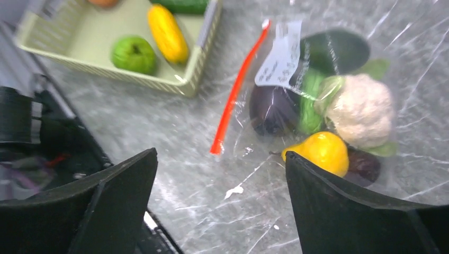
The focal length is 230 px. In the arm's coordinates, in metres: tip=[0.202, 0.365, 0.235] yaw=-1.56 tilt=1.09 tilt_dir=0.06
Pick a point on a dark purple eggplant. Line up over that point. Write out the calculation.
Dark purple eggplant: pixel (273, 107)
Spot straight below the gripper: (240, 168)
Error right in the image ≈ 0.050 m
Error up in the image ≈ 0.075 m
Image right, in the arm's axes = (cos(yaw), sin(yaw)) = (cos(-1.56), sin(-1.56)) = (0.011, -1.000)
Image up, in the arm's axes = (-sin(yaw), cos(yaw)) = (1.000, 0.011)
Move = error right × image right + error up × image up = 0.050 × (0.011, -1.000) + 0.075 × (1.000, 0.011) = (0.076, -0.049) m
New position = tip + move = (0.202, 0.365) + (0.076, -0.049) = (0.278, 0.316) m
Length of the move = √(0.076² + (-0.049)²) = 0.090 m
Lined up already (within 0.02 m)? 0.090 ≥ 0.02, so no
